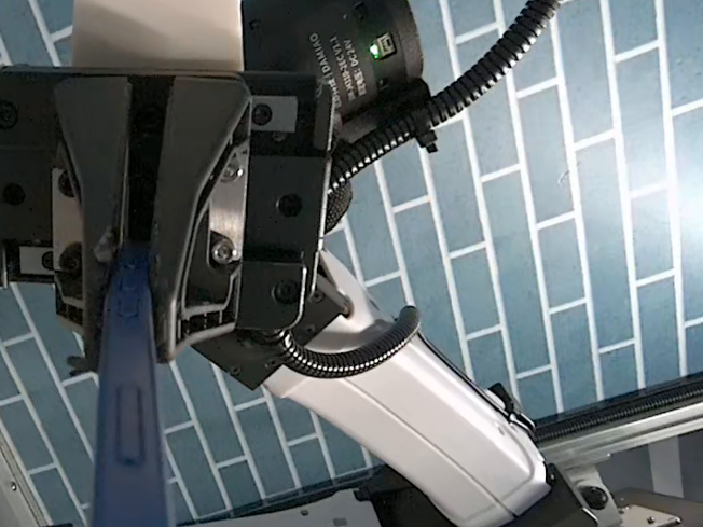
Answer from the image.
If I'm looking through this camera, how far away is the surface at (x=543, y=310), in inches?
32.3 in
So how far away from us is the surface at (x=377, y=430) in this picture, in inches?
14.0 in
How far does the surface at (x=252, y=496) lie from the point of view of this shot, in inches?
32.9 in
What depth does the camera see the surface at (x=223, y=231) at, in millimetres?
161 mm
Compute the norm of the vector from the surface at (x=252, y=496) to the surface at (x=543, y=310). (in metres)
0.356 m
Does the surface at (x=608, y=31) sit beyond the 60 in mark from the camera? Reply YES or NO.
NO
